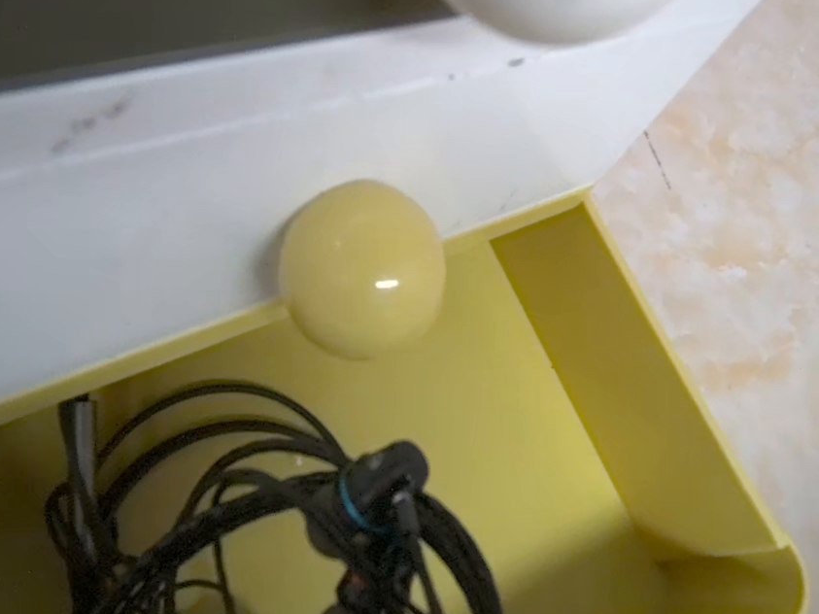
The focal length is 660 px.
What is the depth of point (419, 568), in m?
0.114
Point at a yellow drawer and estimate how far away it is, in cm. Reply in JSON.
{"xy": [544, 400], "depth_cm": 23.3}
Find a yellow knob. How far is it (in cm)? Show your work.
Pixel: (363, 251)
Edge pixels: (333, 189), (391, 349)
Span in pixels = √((391 - 333)² + (349 - 189)²) = 170 px
Real span ≈ 2.6 cm
Depth = focal length × real span / span in pixels = 660 × 2.6 / 170 = 10.1 cm
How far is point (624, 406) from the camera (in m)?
0.212
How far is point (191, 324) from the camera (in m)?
0.124
